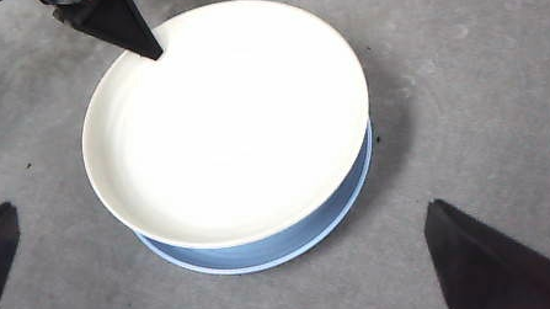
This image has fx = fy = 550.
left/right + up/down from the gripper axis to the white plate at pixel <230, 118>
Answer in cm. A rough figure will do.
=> 1 right and 10 down
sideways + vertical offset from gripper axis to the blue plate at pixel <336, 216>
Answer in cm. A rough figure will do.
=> 7 right and 14 down
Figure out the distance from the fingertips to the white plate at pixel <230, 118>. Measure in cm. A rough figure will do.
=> 29
